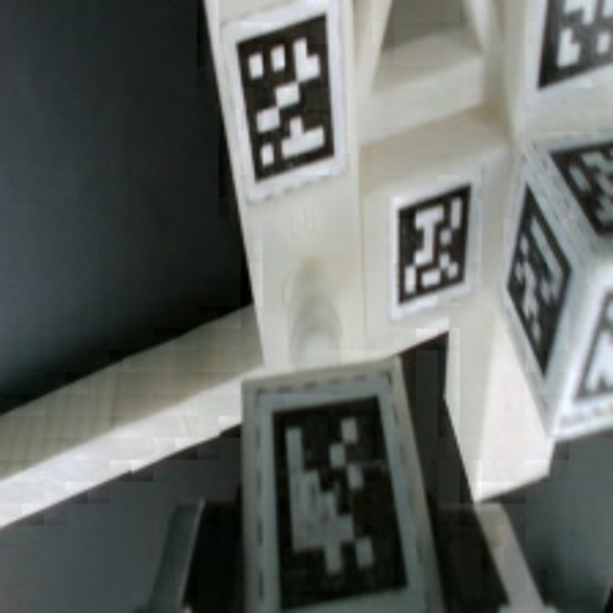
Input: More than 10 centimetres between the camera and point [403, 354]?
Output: Yes
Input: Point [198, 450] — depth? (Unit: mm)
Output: Depth: 280 millimetres.
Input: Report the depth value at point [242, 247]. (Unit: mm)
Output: 232 millimetres.
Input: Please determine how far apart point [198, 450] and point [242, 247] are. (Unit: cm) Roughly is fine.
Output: It's about 9 centimetres.
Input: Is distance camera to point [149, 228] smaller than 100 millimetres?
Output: No
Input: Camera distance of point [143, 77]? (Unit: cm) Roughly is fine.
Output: Close to 19 centimetres.
